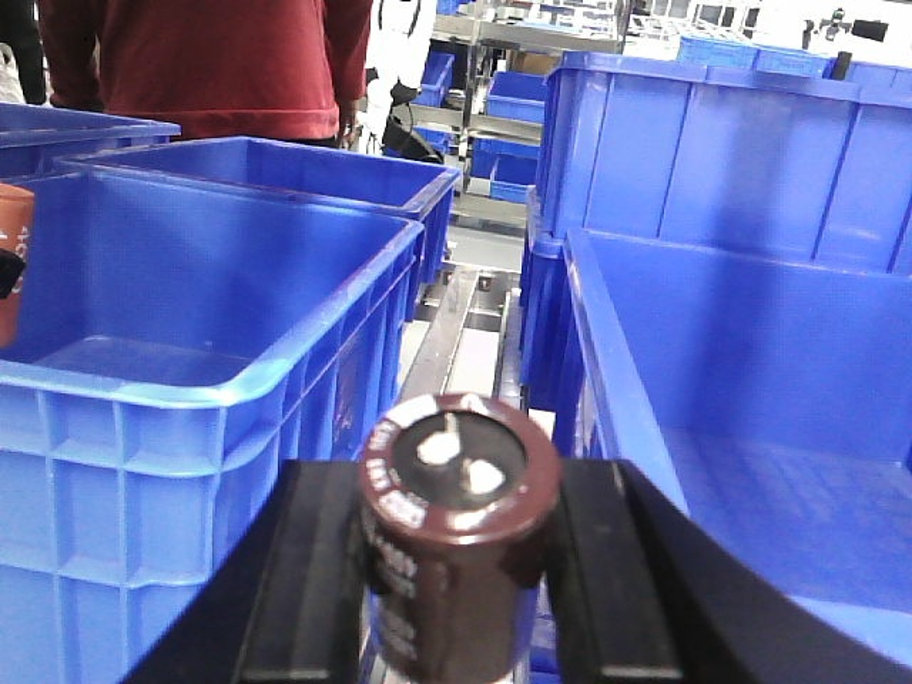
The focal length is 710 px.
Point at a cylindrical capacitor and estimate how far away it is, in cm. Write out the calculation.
Position in the image: (460, 473)
Edge pixels: (366, 539), (545, 539)
Apparent size = 545 - 366 = 179 px
Real size: about 2.3 cm
Distance from the camera = focal length * real size / apparent size = 710 * 2.3 / 179 = 9.1 cm
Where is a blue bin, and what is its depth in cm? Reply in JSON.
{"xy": [748, 378], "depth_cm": 60.4}
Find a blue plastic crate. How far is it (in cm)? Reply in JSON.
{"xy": [210, 331], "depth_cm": 66.7}
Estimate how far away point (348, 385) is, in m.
0.444
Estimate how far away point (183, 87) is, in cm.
116.2
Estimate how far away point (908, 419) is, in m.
0.591
